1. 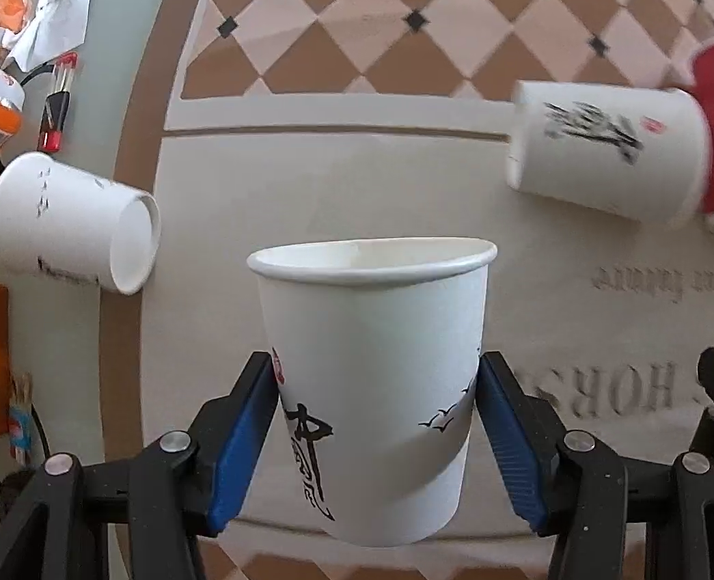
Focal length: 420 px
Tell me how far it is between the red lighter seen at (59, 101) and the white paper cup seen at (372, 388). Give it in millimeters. approximately 311 millimeters
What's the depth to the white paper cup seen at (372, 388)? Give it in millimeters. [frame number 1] approximately 91 millimeters
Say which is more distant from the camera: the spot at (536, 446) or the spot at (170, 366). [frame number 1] the spot at (170, 366)
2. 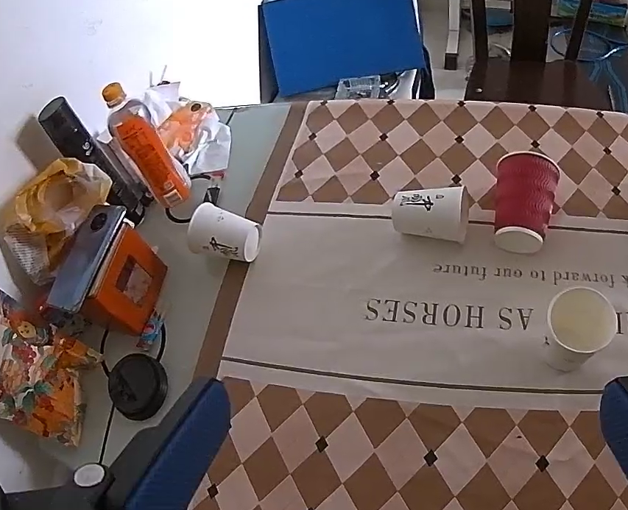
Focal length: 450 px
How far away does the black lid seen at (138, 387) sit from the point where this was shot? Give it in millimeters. approximately 553 millimeters
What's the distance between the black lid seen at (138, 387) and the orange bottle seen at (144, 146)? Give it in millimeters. approximately 336 millimeters
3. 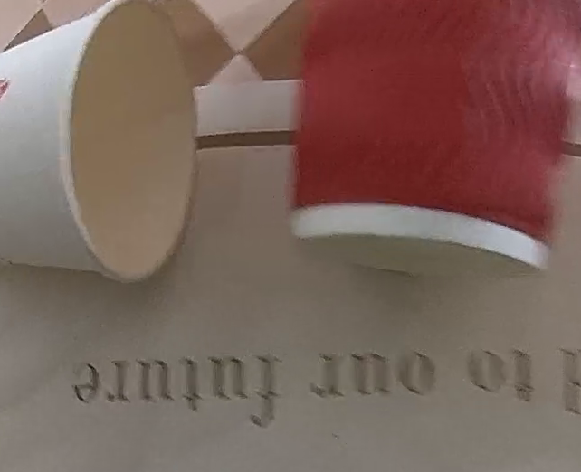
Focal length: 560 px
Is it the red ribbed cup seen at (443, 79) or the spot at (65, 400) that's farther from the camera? the spot at (65, 400)
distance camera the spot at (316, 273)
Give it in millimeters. approximately 167 millimeters
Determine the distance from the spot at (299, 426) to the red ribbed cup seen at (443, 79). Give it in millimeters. approximately 102 millimeters
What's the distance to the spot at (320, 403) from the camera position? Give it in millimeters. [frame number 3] approximately 156 millimeters
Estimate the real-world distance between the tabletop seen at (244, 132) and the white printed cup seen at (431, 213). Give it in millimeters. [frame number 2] approximately 418 millimeters
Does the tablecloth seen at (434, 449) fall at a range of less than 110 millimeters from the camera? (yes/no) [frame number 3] no
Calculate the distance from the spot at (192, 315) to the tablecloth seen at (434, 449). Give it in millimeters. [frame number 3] approximately 83 millimeters
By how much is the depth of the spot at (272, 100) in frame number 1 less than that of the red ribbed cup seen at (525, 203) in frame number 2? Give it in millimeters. 279 millimeters
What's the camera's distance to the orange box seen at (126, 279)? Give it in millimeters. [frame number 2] approximately 582 millimeters
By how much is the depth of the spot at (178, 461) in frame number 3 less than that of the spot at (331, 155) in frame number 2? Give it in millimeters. 560 millimeters
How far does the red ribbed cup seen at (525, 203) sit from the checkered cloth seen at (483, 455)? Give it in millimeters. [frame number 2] approximately 302 millimeters
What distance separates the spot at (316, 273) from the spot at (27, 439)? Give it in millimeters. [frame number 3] approximately 109 millimeters
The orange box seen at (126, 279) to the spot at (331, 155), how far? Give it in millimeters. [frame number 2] approximately 369 millimeters
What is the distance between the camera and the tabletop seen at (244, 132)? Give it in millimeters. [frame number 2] approximately 801 millimeters
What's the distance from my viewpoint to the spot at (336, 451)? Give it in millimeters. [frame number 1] approximately 99 millimeters
